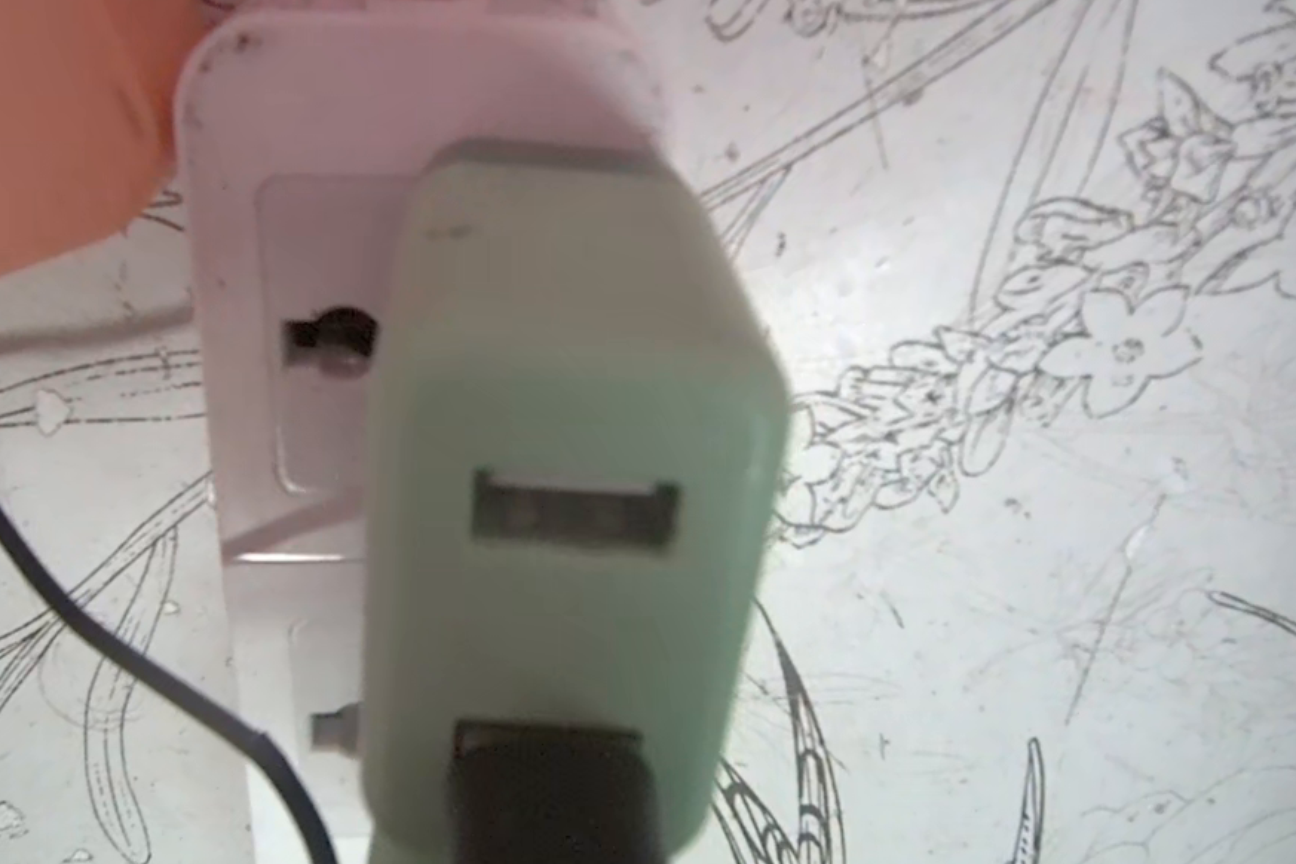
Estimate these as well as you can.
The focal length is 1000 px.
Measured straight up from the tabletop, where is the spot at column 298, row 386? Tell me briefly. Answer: It's 0.031 m up.
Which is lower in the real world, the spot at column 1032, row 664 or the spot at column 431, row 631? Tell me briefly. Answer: It's the spot at column 1032, row 664.
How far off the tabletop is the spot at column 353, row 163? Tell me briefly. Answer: Its height is 0.031 m.
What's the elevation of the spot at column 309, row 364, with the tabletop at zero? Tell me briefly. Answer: Its height is 0.031 m.
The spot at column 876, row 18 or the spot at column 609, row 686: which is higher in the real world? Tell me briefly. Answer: It's the spot at column 609, row 686.
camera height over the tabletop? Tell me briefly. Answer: The camera is at 0.128 m.
